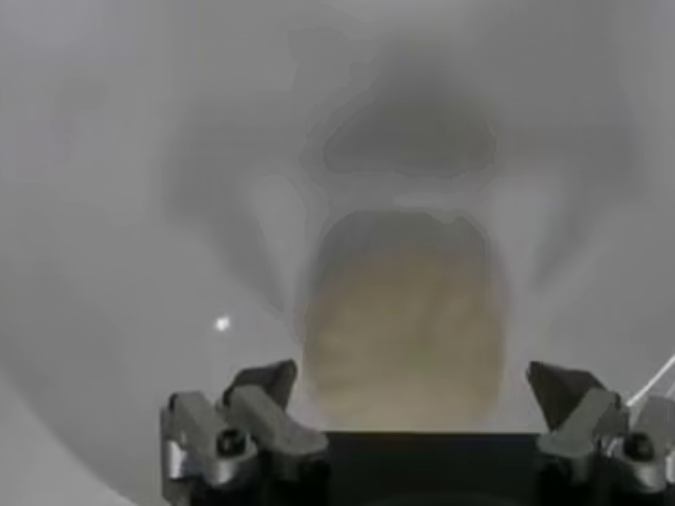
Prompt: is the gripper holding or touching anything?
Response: Nothing is held between the jaws, and I can't tell if they're touching the pale surface.

Prompt: Length of the straight line joining the spot at 521,40 and the spot at 401,320?
Response: I'd say 12.8 centimeters.

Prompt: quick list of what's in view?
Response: gripper jaws, blurry tan patch, smooth grey-white surface with a curved edge

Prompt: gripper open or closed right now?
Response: open, jaws wide apart

Prompt: Distance of the spot at 401,320 from the lens?
Response: Somewhere near 26.0 centimeters.

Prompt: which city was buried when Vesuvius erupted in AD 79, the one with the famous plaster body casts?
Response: That was Pompeii, in what is now southern Italy.

